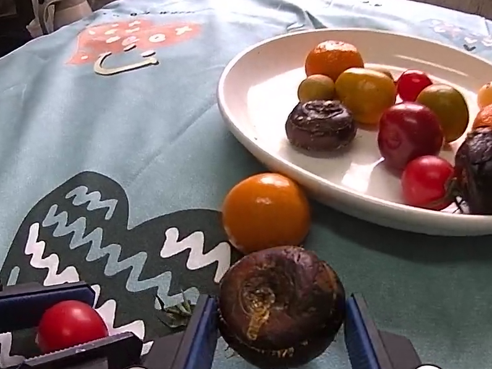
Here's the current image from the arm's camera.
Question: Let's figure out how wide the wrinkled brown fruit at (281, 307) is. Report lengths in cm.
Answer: 4.0

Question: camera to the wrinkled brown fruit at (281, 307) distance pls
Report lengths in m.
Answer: 0.113

